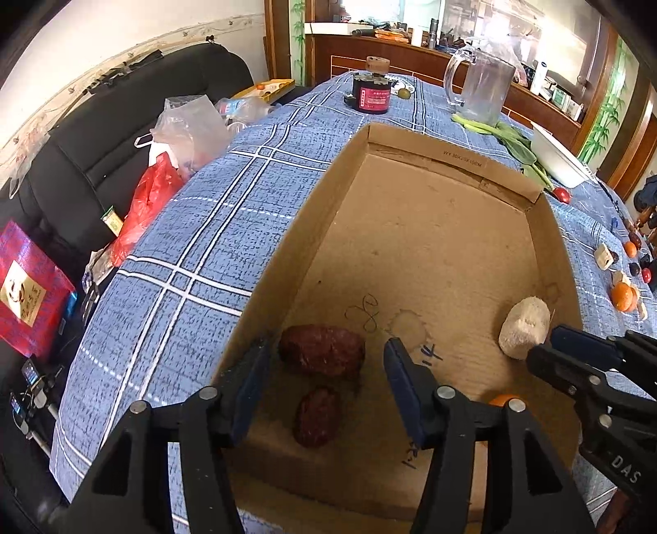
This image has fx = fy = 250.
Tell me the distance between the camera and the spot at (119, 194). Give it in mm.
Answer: Approximately 597mm.
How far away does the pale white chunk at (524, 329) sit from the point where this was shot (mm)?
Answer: Approximately 113mm.
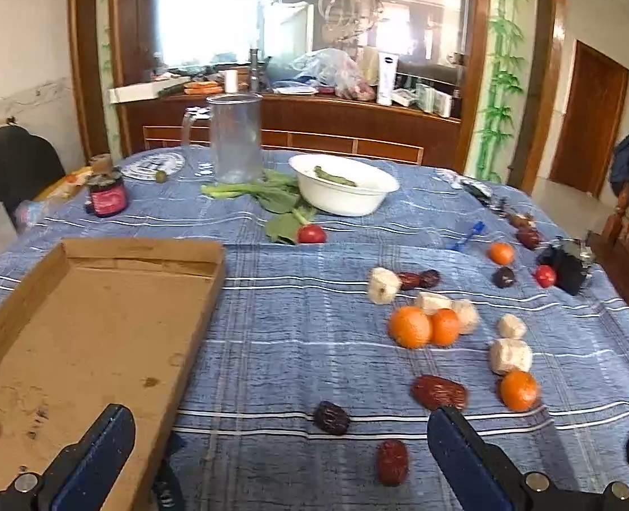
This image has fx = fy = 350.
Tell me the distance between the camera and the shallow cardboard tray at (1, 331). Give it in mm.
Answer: Approximately 221mm.
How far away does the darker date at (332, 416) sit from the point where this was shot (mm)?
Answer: Approximately 211mm.
